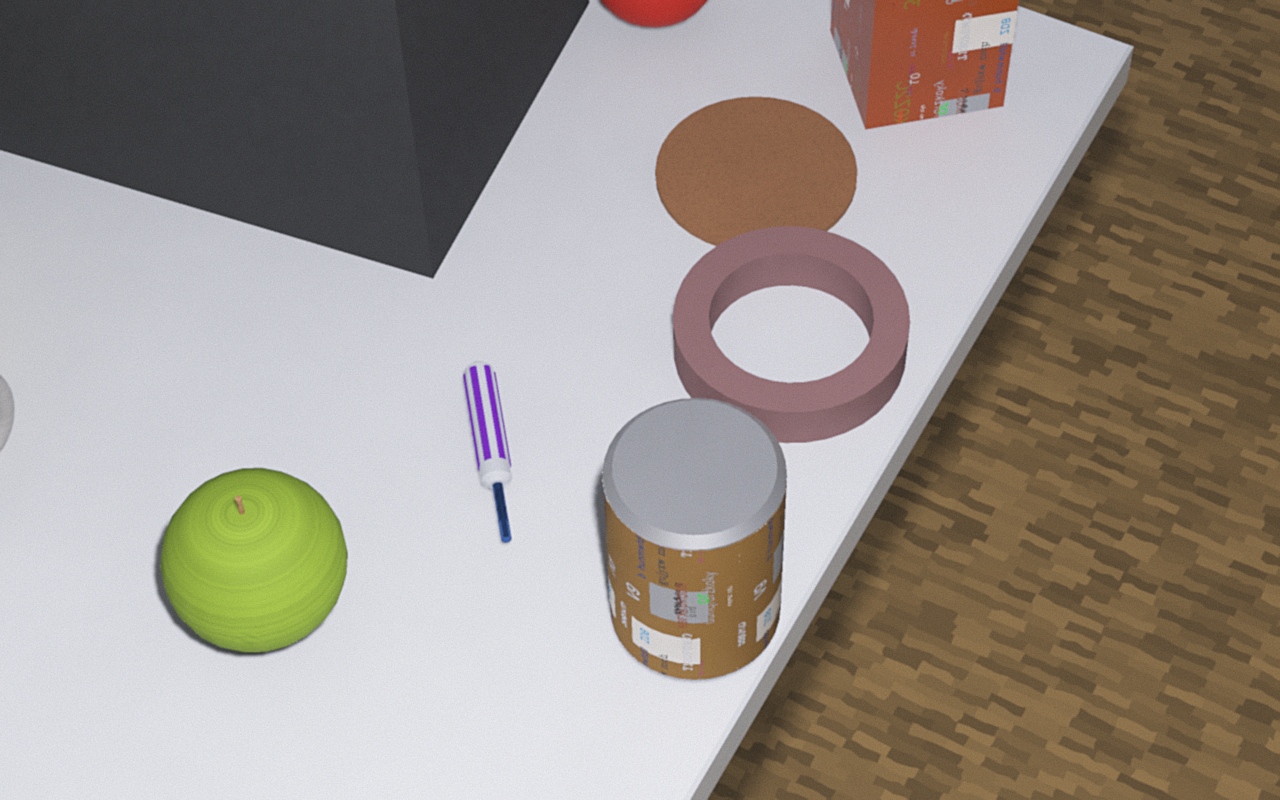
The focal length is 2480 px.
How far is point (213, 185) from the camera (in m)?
1.201
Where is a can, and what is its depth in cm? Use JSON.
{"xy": [695, 537], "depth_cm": 97.0}
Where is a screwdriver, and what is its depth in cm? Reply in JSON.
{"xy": [489, 436], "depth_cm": 111.8}
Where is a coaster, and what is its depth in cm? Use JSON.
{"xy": [755, 169], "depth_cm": 122.5}
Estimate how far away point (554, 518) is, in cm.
110.8
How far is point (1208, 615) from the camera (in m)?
2.125
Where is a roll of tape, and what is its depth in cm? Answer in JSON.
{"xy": [800, 267], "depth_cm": 117.3}
